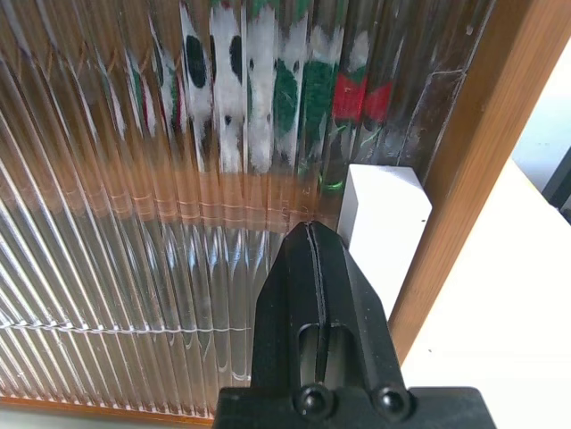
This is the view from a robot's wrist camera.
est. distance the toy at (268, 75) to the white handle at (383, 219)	4.4 cm
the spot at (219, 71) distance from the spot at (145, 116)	2.3 cm
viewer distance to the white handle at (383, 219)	8.5 cm
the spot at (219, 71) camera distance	8.3 cm
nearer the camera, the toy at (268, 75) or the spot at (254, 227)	the toy at (268, 75)
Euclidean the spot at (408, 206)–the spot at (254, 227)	4.6 cm
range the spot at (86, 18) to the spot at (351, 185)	7.2 cm
